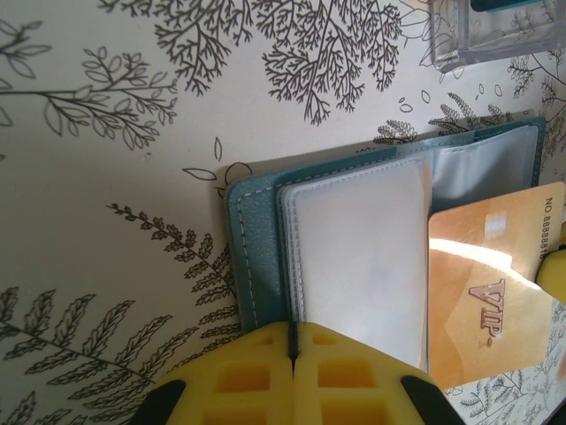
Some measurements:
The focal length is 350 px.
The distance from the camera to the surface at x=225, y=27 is 7.3 centimeters.
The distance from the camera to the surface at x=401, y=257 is 11.1 centimeters.
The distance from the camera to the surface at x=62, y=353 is 6.9 centimeters.
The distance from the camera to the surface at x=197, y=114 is 7.3 centimeters.
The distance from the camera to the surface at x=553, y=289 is 13.0 centimeters.
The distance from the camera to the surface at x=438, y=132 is 12.2 centimeters.
